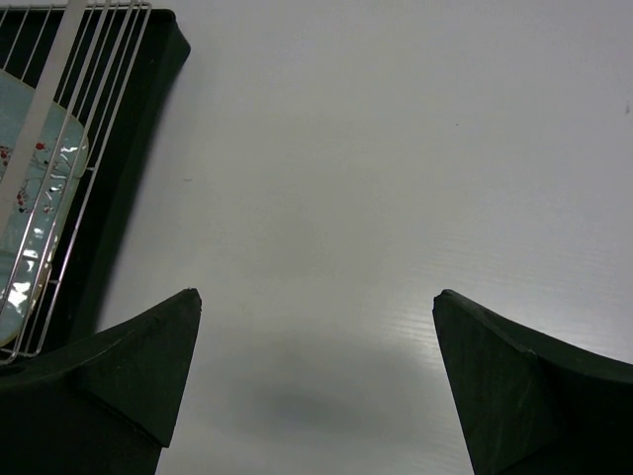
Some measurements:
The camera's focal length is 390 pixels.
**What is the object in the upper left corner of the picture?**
It is a dark tray with a white wire rack, with a pale blue-green item that has small red markings in it.

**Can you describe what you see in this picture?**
Two dark gripper fingers are open over a mostly bare white surface, with a dark tray and white wire rack holding a pale blue-green item at the left edge.

**Find the depth of pixel (149, 162).**
About 41.8 cm.

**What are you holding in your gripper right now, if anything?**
Nothing, the gripper is empty.

**what depth is pixel (251, 384) at**
Roughly 33.3 cm from the viewpoint.

**Next: pixel (340, 440) or the matte white counter at (396, 148), which is closer to the camera?**
pixel (340, 440)

**Depth to pixel (232, 287), please.**
It's 36.1 cm away.

